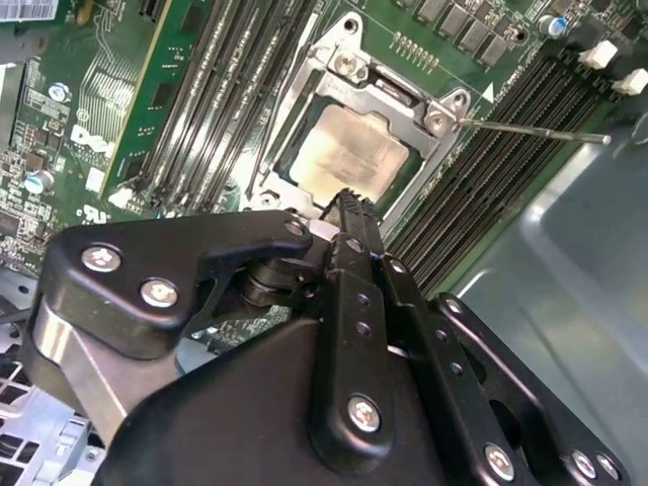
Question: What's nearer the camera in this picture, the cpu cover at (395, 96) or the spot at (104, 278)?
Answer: The spot at (104, 278), by the look of it.

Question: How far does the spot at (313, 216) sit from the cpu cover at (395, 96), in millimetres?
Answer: That's roughly 65 mm.

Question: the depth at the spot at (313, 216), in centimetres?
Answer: Approximately 19.3 cm.

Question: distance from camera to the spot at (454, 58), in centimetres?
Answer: The camera is 16.4 cm from the spot at (454, 58).

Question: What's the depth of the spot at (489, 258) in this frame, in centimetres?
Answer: Roughly 20.9 cm.

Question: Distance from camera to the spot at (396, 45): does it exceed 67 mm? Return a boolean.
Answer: true

